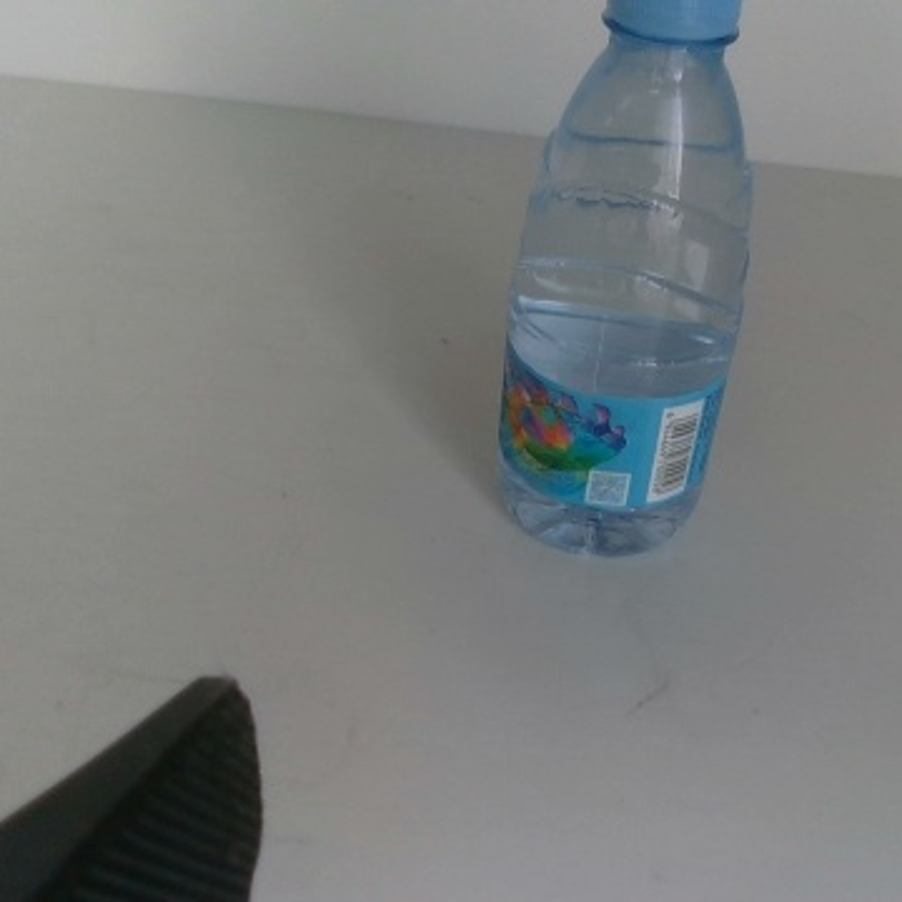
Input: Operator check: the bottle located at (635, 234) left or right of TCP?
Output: right
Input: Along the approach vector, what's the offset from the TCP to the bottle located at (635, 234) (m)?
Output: 0.184
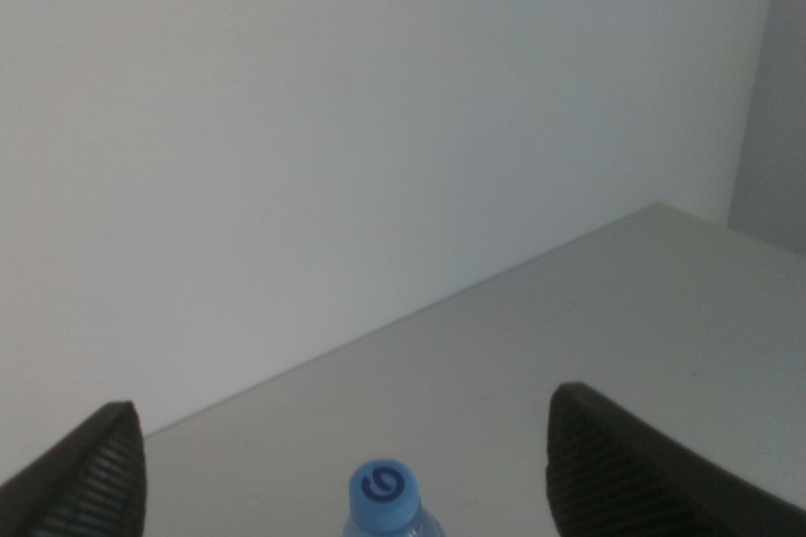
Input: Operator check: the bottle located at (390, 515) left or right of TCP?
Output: right
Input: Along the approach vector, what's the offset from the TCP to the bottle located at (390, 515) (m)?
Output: 0.142
